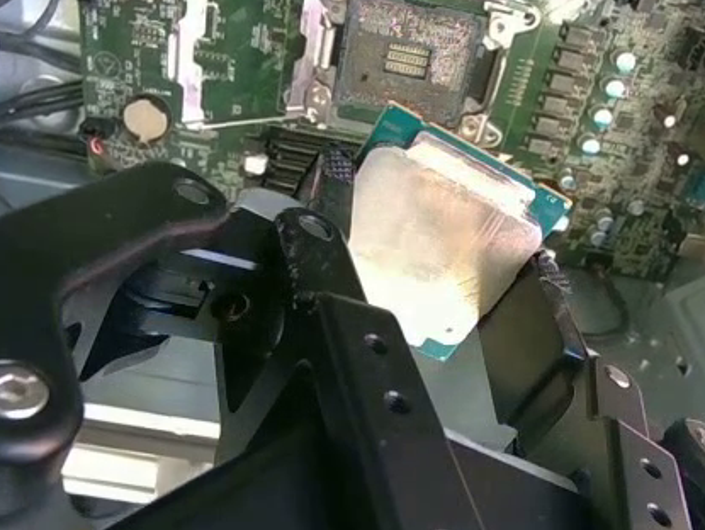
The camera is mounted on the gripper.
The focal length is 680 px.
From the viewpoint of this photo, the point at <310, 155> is 32 centimeters away.
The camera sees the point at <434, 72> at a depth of 30 centimeters.
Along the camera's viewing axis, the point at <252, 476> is 7 centimeters out.
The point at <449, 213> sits 14 centimeters from the camera.
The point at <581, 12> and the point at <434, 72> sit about 7 centimeters from each other.
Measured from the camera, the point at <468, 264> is 14 centimeters away.
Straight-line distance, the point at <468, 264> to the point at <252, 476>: 8 centimeters.
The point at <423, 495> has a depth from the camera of 7 centimeters.
